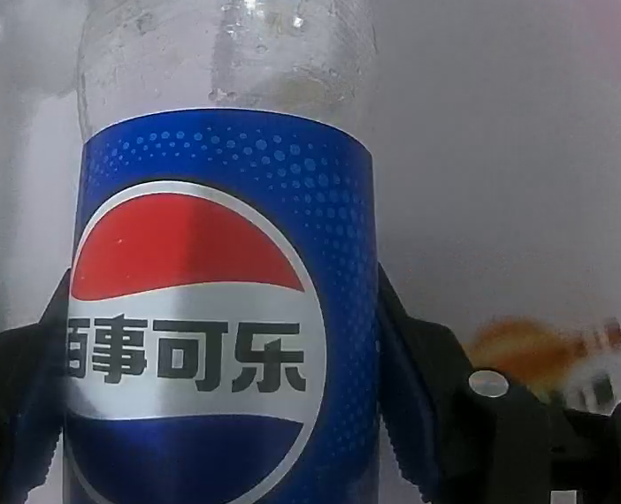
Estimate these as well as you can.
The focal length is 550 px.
What's the camera's distance to pixel [267, 323] (centimeters)?
=> 8.3
What is the depth value of pixel [26, 440] (centimeters)?
=> 7.4
What distance separates pixel [567, 4] from the camera (centimeters)?
=> 11.7
Give the 3D distance separating pixel [567, 4] and pixel [151, 354]. [centimeters]
=> 12.3
What is the depth value of pixel [151, 354] (centimeters)?
=> 8.1
How far does the camera sit from pixel [351, 356] (centimeters)?
=> 9.2
